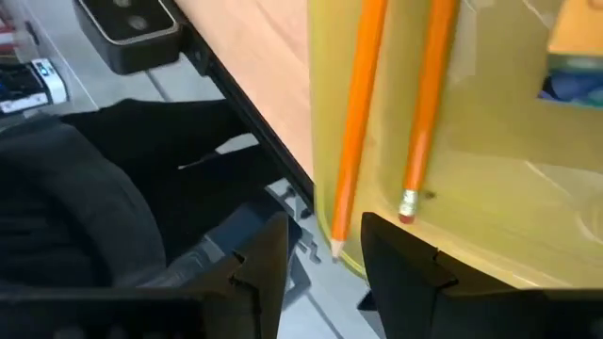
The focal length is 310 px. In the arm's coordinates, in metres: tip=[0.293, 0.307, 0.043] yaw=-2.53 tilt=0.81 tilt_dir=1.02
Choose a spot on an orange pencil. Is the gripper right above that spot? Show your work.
Orange pencil: pixel (434, 78)
Where the gripper would land: (395, 168)
Gap right in the image ~ 0.007 m
Gap up in the image ~ 0.044 m
Image right, in the arm's axes = (cos(yaw), sin(yaw)) = (cos(-2.53), sin(-2.53)) = (-0.819, -0.574)
Image up, in the arm's axes = (-sin(yaw), cos(yaw)) = (0.574, -0.819)
Move = gap right * image right + gap up * image up = 0.007 * (-0.819, -0.574) + 0.044 * (0.574, -0.819) = (0.020, -0.040) m
Goal = tip + move = (0.293, 0.307) + (0.020, -0.040) = (0.313, 0.267) m
Length of the move = sqrt(0.020**2 + (-0.040)**2) = 0.045 m
Lined up (within 0.02 m)? 0.045 >= 0.02, so no
